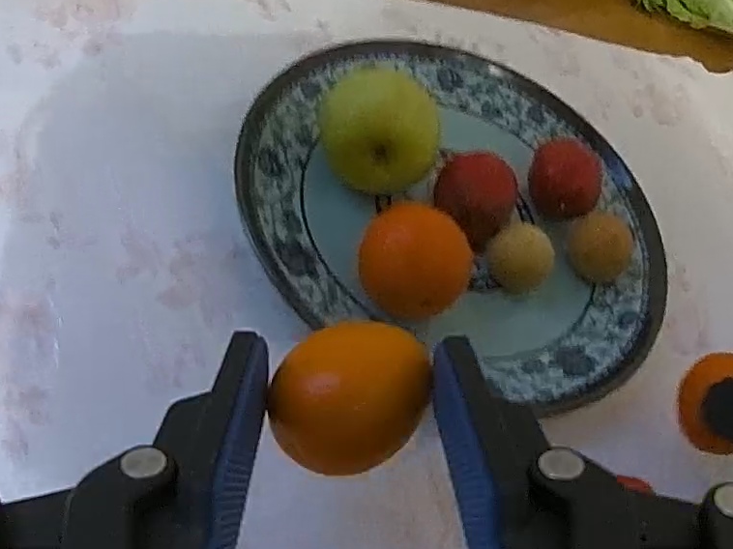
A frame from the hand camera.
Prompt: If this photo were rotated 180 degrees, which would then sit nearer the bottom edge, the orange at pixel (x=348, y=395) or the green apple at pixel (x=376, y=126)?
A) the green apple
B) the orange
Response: A

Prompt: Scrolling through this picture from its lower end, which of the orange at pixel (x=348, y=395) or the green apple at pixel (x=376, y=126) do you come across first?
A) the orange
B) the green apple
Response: A

